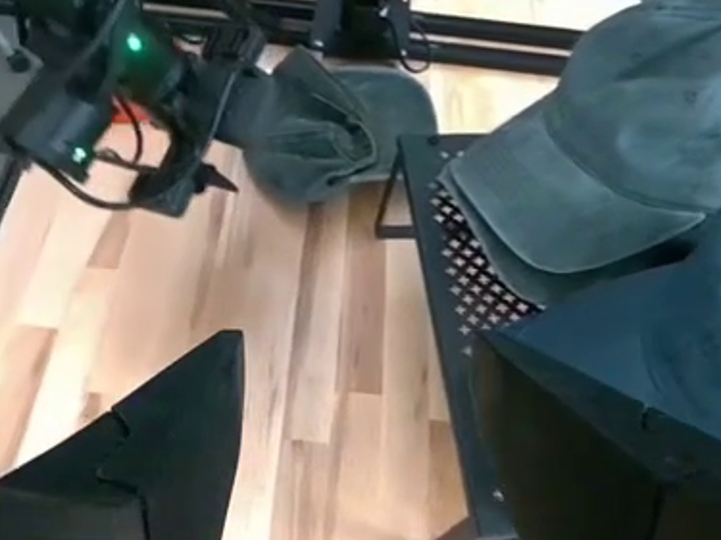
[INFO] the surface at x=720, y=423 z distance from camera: 0.35 m
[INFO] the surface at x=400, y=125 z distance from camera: 0.74 m
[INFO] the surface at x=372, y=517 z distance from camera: 0.53 m
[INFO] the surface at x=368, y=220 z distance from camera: 0.68 m
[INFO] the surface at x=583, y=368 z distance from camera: 0.40 m
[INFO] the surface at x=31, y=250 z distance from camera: 0.61 m
